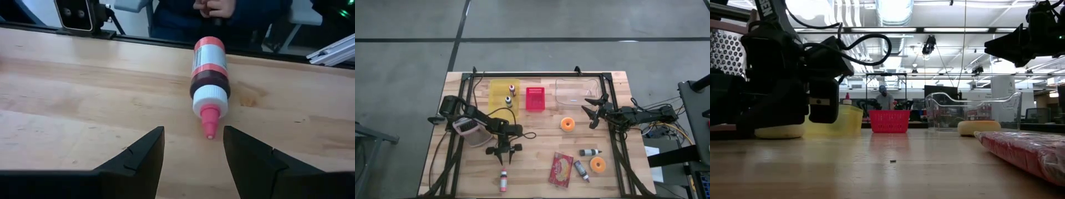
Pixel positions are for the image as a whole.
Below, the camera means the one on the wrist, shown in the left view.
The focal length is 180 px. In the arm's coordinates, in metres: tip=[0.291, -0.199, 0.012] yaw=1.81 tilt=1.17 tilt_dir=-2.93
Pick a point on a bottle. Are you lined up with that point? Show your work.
Bottle: pixel (208, 83)
Spot straight below the gripper: (191, 156)
Offset right in the image ≈ 0.013 m
Offset up in the image ≈ 0.047 m
Image right, in the arm's axes = (cos(yaw), sin(yaw)) = (cos(1.81), sin(1.81)) = (-0.237, 0.972)
Image up, in the arm's axes = (-sin(yaw), cos(yaw)) = (-0.972, -0.237)
Move = offset right · image right + offset up · image up = 0.013 · (-0.237, 0.972) + 0.047 · (-0.972, -0.237) = (-0.049, 0.001) m
Target = tip + move = (0.291, -0.199) + (-0.049, 0.001) = (0.242, -0.198) m
Distance to move = √((-0.049)² + 0.001²) = 0.049 m
Lined up (within 0.02 m)? 0.049 ≥ 0.02, so no
